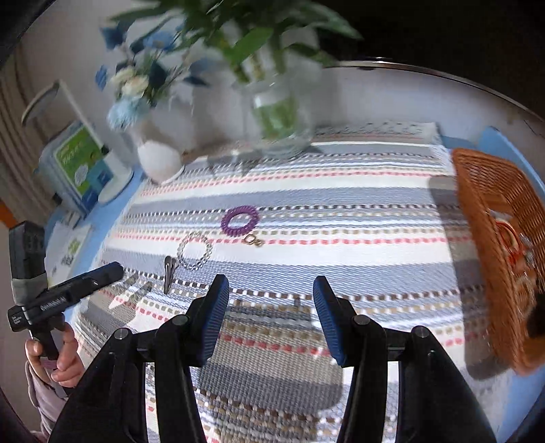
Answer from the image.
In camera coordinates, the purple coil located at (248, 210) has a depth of 307 mm.
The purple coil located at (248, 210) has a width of 57 mm.
